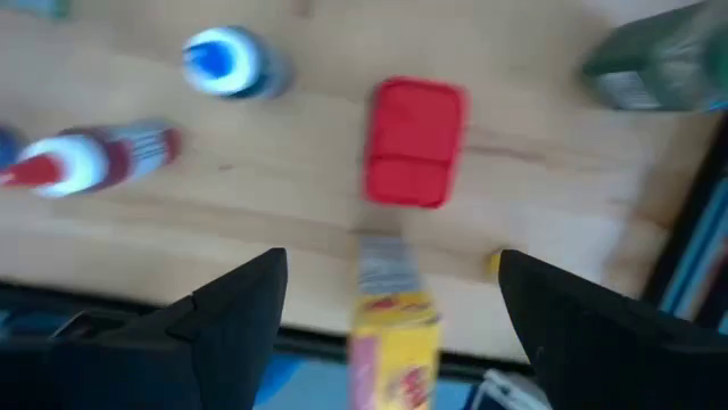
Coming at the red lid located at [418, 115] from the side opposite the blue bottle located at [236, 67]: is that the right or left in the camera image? right
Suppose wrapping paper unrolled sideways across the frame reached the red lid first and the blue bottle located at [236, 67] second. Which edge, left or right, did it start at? right
